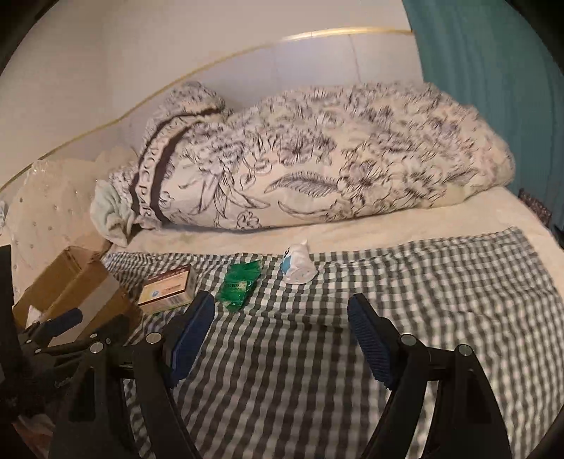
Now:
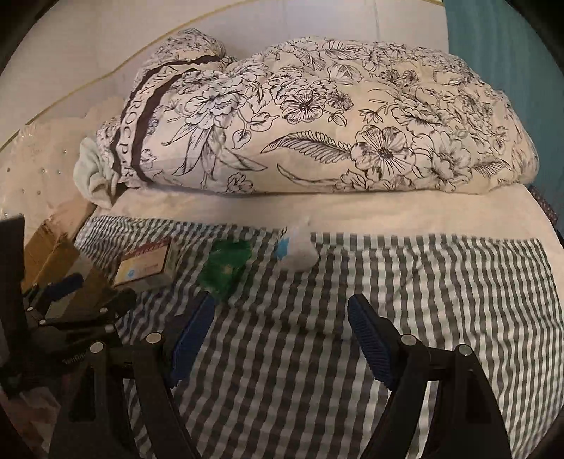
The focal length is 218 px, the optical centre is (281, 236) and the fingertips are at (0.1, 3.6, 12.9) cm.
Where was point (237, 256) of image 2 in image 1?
[249, 273]
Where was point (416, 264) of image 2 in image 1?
[399, 266]
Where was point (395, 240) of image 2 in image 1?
[380, 251]
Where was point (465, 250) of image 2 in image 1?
[442, 248]
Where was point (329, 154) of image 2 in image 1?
[319, 189]
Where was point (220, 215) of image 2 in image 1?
[231, 247]
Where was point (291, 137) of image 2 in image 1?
[287, 178]
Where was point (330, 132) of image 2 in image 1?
[318, 171]
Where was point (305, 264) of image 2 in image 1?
[306, 278]
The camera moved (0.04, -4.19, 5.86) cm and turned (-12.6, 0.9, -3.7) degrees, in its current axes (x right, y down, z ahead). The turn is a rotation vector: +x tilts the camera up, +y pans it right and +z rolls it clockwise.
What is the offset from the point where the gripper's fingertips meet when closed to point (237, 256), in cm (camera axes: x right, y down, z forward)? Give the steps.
Match in image 1: (249, 273)
Lens distortion: small
Without the rotation = (249, 273) rotated by (12.6, -0.9, 3.7) degrees = (245, 223)
Shift in y = 223 - 256 = -33 px
Pixels from centre = 223 - 236 = -13 px
Depth = (focal length * move down - pixels from centre * move ahead) / shift = (218 * (-4.19) - (-13) * 5.86) / (-33) = (-913.42 - (-76.18)) / (-33) = -837.24 / (-33) = 25.4 cm
Right of the camera ≈ -5.3 cm
Down from the camera ≈ 2.3 cm
Offset = (right, down, depth) - fingertips = (-5.3, 2.3, 25.4) - (0.1, 3.6, 12.9) = (-5.4, -1.3, 12.5) cm
Between the fingers? no
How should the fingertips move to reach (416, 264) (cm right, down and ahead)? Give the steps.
Match in image 1: (399, 266)
Lens distortion: significant, but it mostly cancels in the depth
Without the rotation = (399, 266) rotated by (12.6, -0.9, 3.7) degrees = (393, 225)
Shift in y = 225 - 264 = -39 px
Pixels from centre = 225 - 236 = -11 px
Depth = (focal length * move down - pixels from centre * move ahead) / shift = (218 * (-4.19) - (-11) * 5.86) / (-39) = (-913.42 - (-64.46)) / (-39) = -848.96 / (-39) = 21.8 cm
Right of the camera ≈ 15.8 cm
Down from the camera ≈ 3.2 cm
Offset = (right, down, depth) - fingertips = (15.8, 3.2, 21.8) - (0.1, 3.6, 12.9) = (15.7, -0.4, 8.9) cm
Between the fingers? no
